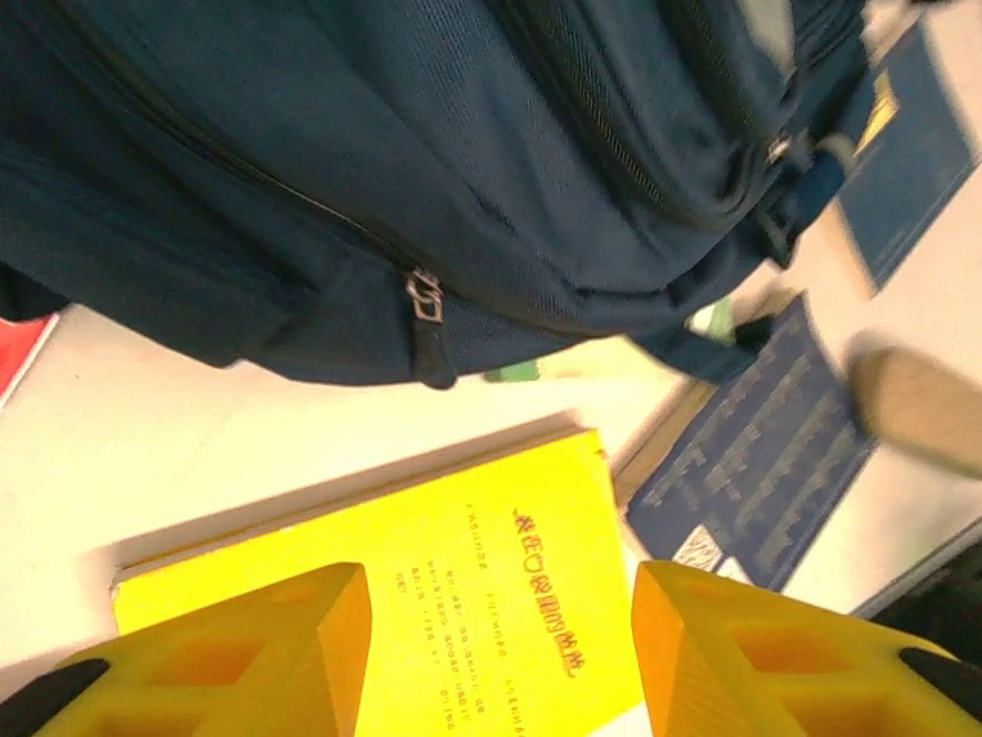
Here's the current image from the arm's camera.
Question: Suppose the yellow book near <493, 559> slid a tiny bit right within the picture. Would its on-screen distance from the red packet near <22, 338> grow?
Answer: Yes.

Question: Suppose a gust pushed the red packet near <22, 338> rightward in the camera's view. Would that bring it nearer to the yellow book near <493, 559> side to side?
Answer: Yes.

Question: Starting a slow upward pan at the bottom of the picture, which would a viewer see before the other: the red packet near <22, 338> or the yellow book near <493, 559>?
Answer: The yellow book.

